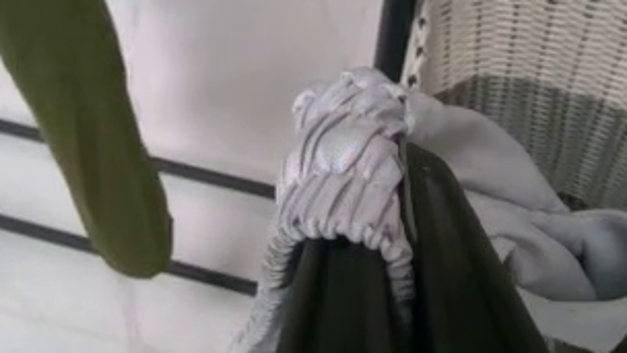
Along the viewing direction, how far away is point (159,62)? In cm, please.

Approximately 108.0 centimetres.

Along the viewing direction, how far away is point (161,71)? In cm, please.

Approximately 107.2 centimetres.

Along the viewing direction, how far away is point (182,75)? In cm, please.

Approximately 106.7 centimetres.

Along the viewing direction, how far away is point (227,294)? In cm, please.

Approximately 87.1 centimetres.

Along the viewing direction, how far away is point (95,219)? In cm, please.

Approximately 51.2 centimetres.

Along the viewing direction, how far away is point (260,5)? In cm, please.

Approximately 115.4 centimetres.

